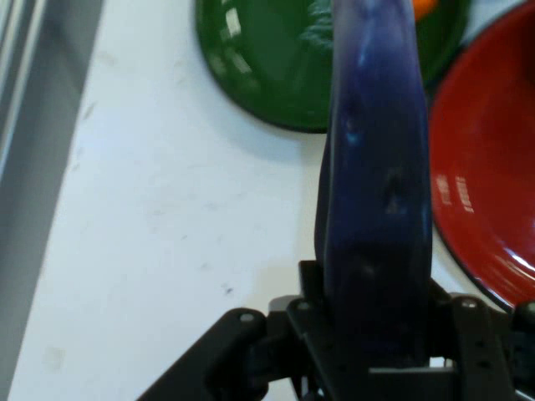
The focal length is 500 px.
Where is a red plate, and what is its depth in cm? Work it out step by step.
Position in the image: (489, 185)
Edges: (482, 33), (482, 284)
Size in the image = 284 - 33 = 251 px
True size ≈ 17.5 cm
Distance from the camera = focal length · true size / size in the image = 500 · 17.5 / 251 = 34.9 cm
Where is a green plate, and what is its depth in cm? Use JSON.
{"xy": [267, 68], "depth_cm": 43.8}
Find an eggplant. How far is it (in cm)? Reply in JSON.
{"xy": [380, 175], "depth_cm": 13.5}
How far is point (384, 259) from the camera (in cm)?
13.9
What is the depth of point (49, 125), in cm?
50.4
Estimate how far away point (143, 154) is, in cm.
46.6
